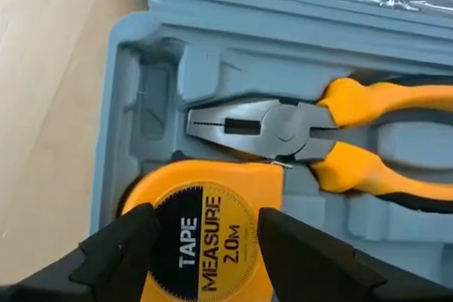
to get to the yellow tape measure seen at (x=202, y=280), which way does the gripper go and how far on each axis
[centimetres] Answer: left by 0.3 cm, down by 1.4 cm and back by 1.3 cm
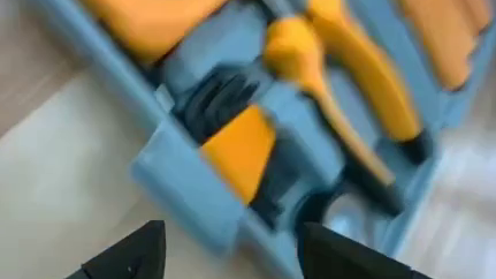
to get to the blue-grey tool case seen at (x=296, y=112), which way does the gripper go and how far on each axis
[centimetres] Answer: right by 2.6 cm, up by 2.7 cm and forward by 5.1 cm
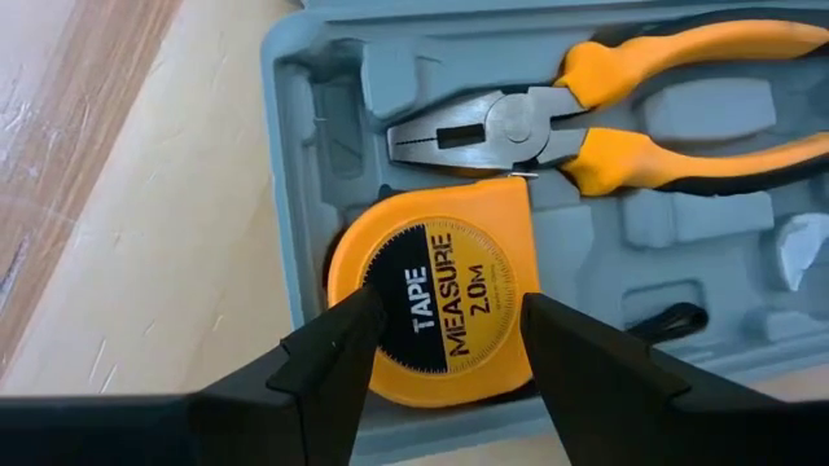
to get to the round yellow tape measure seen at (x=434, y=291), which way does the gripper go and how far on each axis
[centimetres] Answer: left by 0.6 cm, up by 0.6 cm and back by 0.1 cm
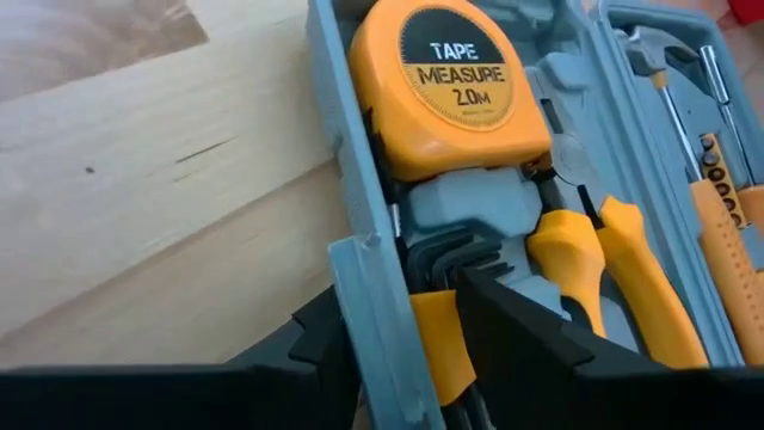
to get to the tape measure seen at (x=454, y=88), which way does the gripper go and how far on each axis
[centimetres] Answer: right by 0.7 cm, up by 5.3 cm and forward by 0.8 cm
